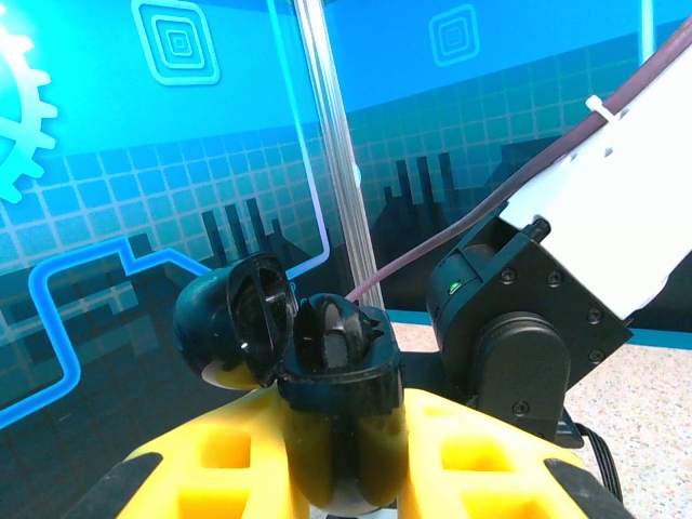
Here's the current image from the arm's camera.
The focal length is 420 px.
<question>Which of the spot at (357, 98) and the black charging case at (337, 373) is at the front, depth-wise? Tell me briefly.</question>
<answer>The black charging case at (337, 373).</answer>
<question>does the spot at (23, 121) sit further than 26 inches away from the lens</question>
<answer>Nope.</answer>
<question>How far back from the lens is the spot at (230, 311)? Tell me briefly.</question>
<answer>3.2 inches, roughly.</answer>
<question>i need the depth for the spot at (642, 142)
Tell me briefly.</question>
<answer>About 5.9 inches from the camera.</answer>
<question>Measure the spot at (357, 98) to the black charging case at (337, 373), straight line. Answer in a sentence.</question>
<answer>My estimate is 30.8 inches.</answer>
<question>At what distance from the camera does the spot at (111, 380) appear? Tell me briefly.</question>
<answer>Approximately 20.4 inches.</answer>
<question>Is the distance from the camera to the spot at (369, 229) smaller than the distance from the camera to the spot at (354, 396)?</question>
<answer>Nope.</answer>
